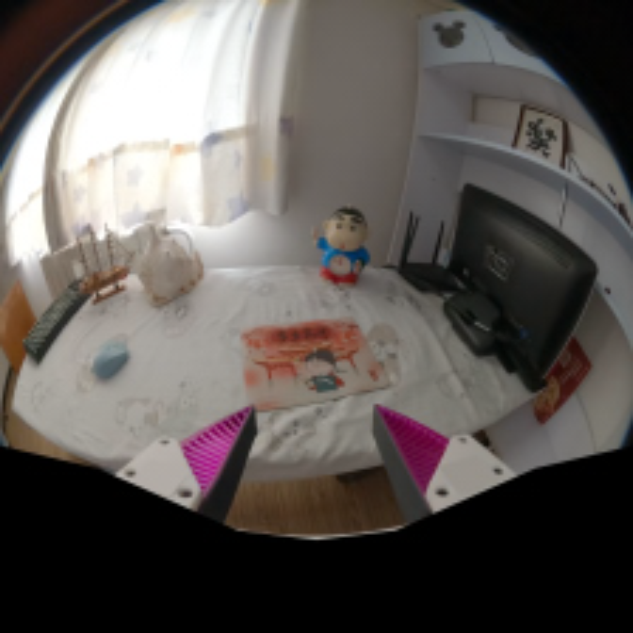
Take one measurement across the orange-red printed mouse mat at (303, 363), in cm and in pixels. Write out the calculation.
True size ≈ 26.5 cm
Opposite edges: (243, 370), (375, 356)
Size in the image = √((375 − 243)² + (370 − 356)²) = 133 px
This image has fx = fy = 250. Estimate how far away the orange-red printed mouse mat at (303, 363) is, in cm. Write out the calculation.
Depth = focal length × true size / size in the image = 250 × 26.5 / 133 = 49.8 cm
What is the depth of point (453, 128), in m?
0.638
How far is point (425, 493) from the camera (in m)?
0.062
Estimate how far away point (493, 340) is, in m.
0.489
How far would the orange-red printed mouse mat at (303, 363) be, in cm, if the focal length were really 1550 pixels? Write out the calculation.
Depth = focal length × true size / size in the image = 1550 × 26.5 / 133 = 308.8 cm
